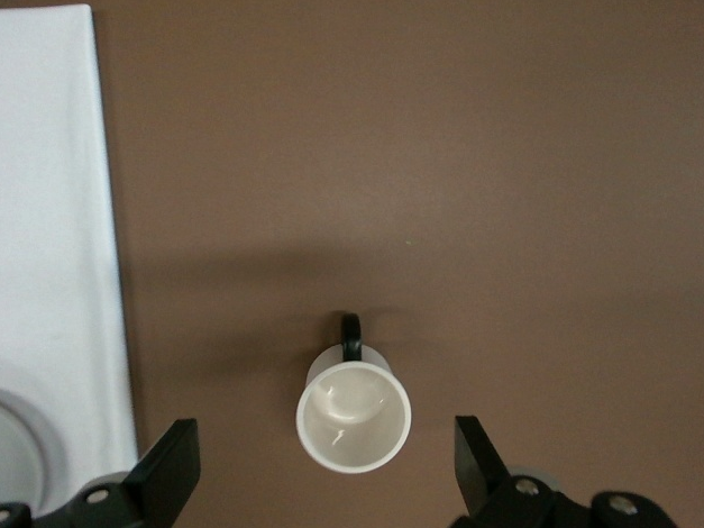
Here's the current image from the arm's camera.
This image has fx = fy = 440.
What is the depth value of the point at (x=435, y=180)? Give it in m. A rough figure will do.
0.43 m from the camera.
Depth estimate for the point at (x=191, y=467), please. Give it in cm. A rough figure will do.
Its depth is about 14 cm.
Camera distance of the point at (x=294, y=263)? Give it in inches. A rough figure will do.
I'd say 17 in.
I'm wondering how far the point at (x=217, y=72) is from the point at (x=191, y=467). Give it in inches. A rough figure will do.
Close to 15 in.
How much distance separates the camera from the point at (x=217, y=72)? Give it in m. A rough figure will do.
Roughly 0.42 m.
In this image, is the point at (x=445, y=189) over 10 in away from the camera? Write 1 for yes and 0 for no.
1
